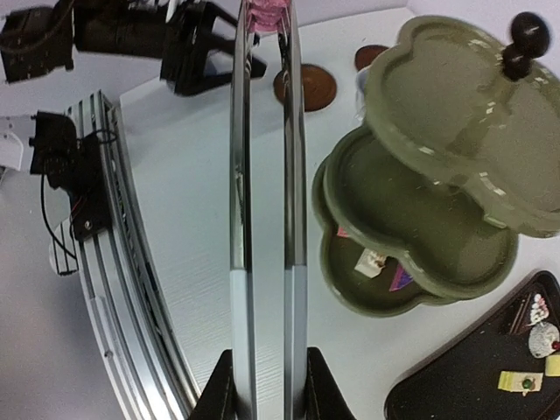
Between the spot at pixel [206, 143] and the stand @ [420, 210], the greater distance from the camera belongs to the spot at pixel [206, 143].
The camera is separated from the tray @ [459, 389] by 308 mm.
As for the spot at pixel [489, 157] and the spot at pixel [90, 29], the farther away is the spot at pixel [90, 29].
